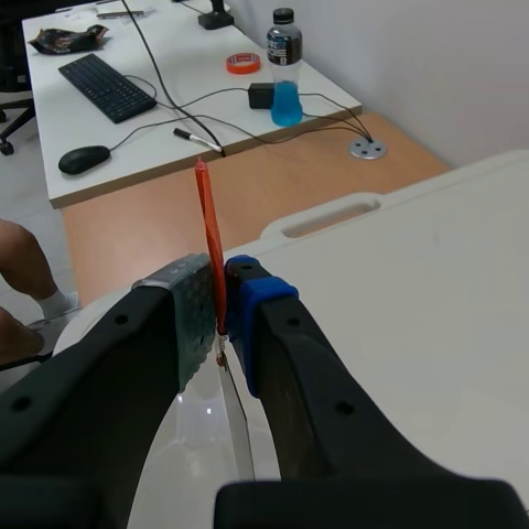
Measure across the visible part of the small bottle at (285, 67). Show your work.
True span ≈ 5.7 cm
Opposite edges: (271, 67), (300, 67)
Span in pixels = 300 - 271 = 29 px
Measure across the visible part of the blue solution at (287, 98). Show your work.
True span ≈ 8.8 cm
Opposite edges: (287, 82), (287, 126)
Span in pixels = 126 - 82 = 44 px
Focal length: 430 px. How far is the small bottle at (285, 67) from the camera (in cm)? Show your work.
Distance from the camera = focal length · true span / span in pixels = 430 · 5.7 / 29 = 84.5 cm
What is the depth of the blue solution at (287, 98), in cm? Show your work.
Distance from the camera = focal length · true span / span in pixels = 430 · 8.8 / 44 = 86.0 cm
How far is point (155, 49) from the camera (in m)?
1.26
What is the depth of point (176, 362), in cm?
10.5
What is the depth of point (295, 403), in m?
0.07
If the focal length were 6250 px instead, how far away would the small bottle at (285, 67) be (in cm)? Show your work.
Distance from the camera = focal length · true span / span in pixels = 6250 · 5.7 / 29 = 1228.4 cm
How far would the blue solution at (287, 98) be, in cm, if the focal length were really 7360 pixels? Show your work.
Distance from the camera = focal length · true span / span in pixels = 7360 · 8.8 / 44 = 1472.0 cm
